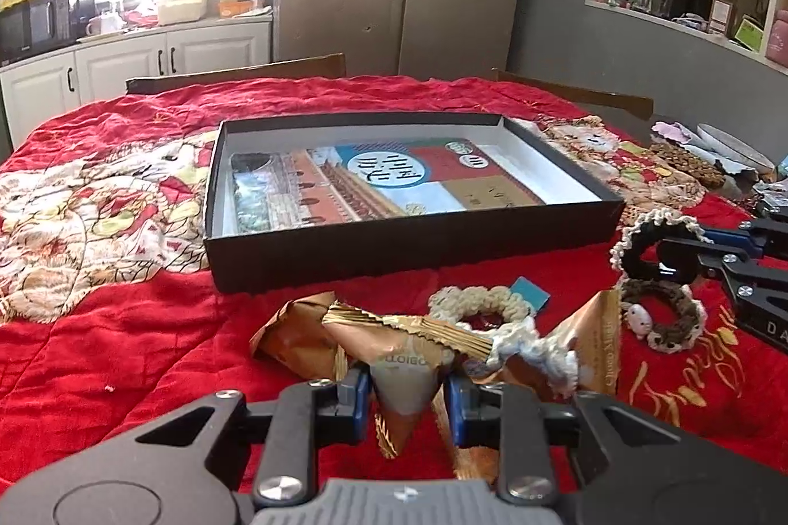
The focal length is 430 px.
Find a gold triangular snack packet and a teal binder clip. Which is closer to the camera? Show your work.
Gold triangular snack packet: pixel (404, 365), depth ≈ 13.2 cm
Teal binder clip: pixel (529, 292), depth ≈ 27.1 cm
Depths: 13.2 < 27.1
Closer: gold triangular snack packet
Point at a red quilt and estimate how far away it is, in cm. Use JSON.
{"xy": [97, 356], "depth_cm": 19.2}
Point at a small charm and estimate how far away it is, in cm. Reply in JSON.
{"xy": [662, 312], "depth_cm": 27.1}
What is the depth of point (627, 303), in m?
0.267
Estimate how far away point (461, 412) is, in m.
0.102
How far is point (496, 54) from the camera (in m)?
1.557
